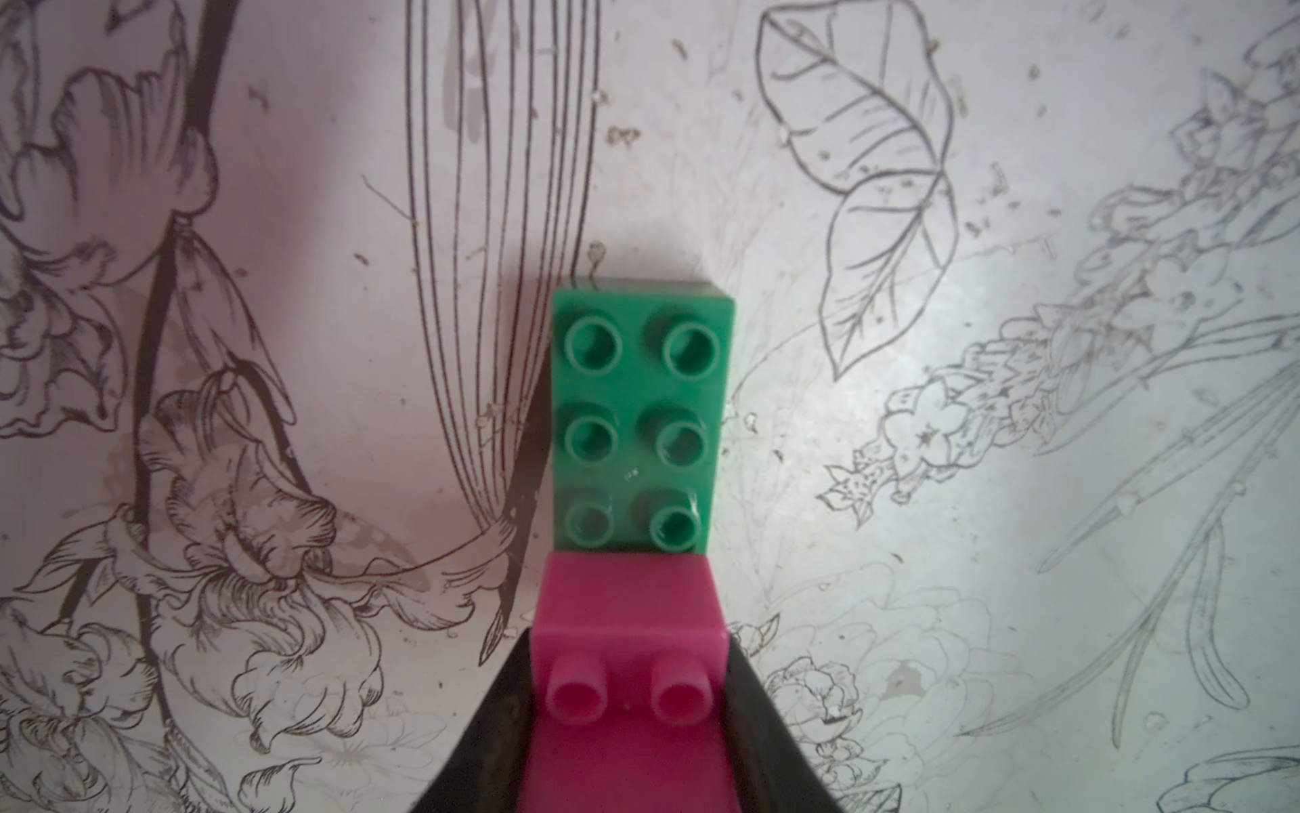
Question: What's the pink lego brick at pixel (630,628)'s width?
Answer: The real width of the pink lego brick at pixel (630,628) is roughly 3.1 cm.

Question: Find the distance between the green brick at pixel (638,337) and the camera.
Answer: Measured from the camera, the green brick at pixel (638,337) is 7.8 cm away.

